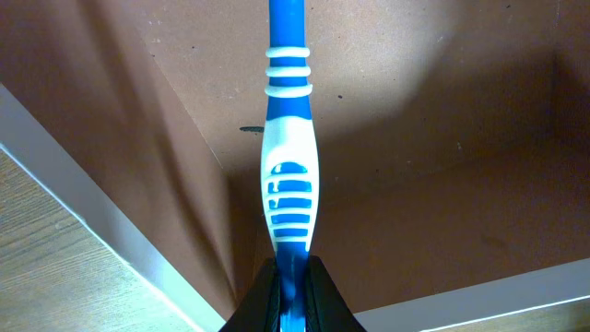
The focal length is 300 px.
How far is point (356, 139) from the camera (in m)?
0.174
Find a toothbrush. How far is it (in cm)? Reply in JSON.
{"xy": [289, 170], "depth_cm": 7.7}
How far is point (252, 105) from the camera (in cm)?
16.2
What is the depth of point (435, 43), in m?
0.147
